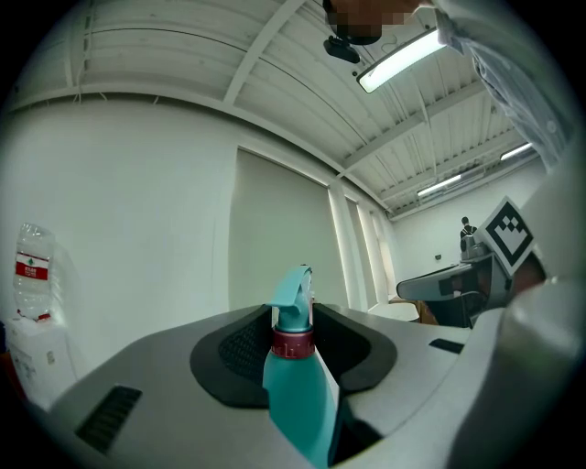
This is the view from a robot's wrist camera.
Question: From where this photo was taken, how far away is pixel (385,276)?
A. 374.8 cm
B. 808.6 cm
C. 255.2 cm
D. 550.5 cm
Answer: C

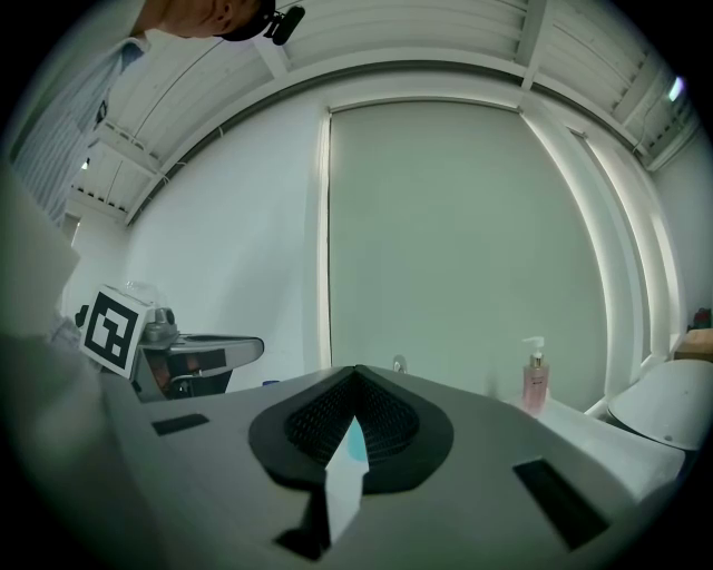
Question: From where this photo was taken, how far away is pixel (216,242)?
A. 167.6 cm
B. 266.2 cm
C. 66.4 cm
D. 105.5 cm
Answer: C

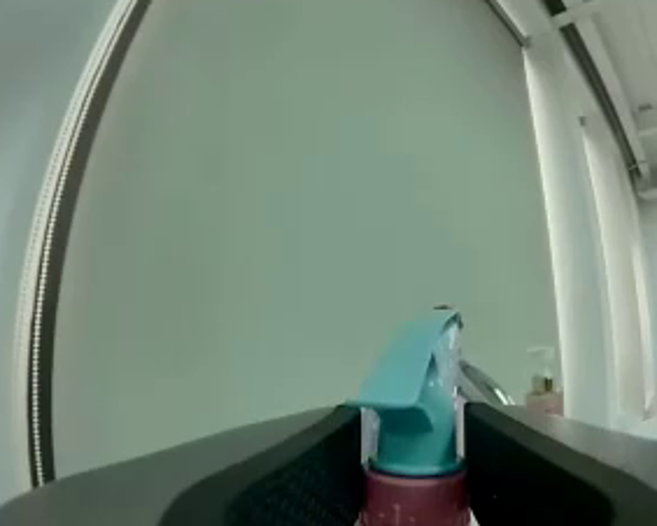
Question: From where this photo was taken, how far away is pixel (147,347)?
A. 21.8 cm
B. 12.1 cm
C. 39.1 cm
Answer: C

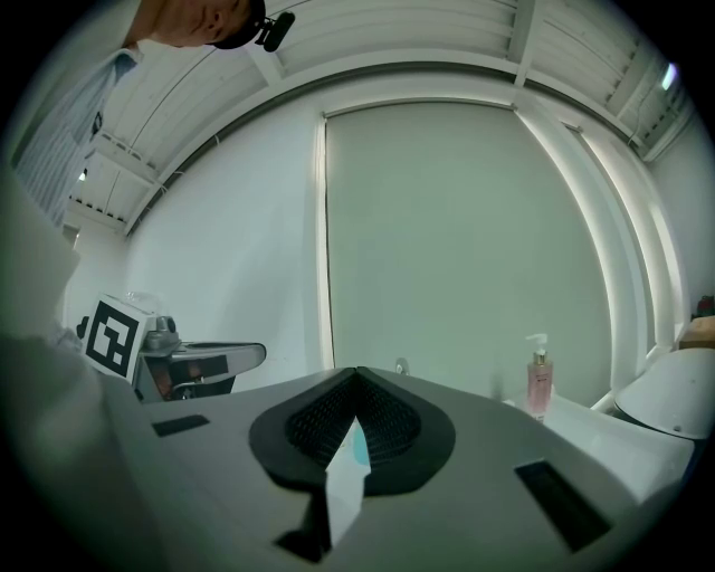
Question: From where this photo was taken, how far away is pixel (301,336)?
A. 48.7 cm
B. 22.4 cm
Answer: A

